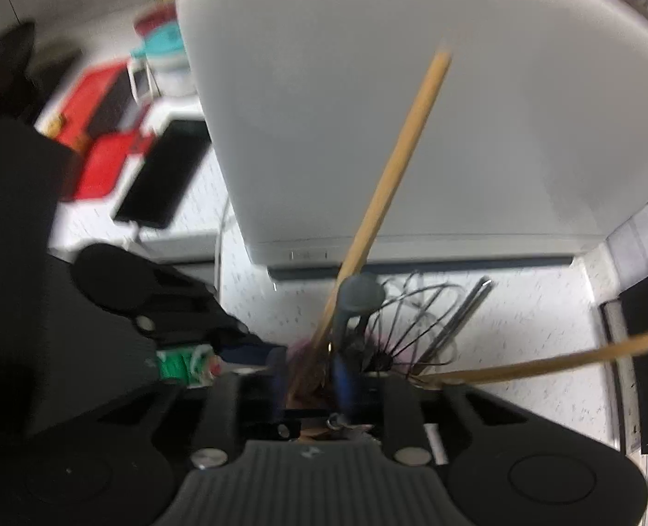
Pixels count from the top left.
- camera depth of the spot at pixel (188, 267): 33.3 cm
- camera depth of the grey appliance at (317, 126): 13.7 cm
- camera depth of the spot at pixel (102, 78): 44.8 cm
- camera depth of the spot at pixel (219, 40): 9.2 cm
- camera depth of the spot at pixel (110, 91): 42.5 cm
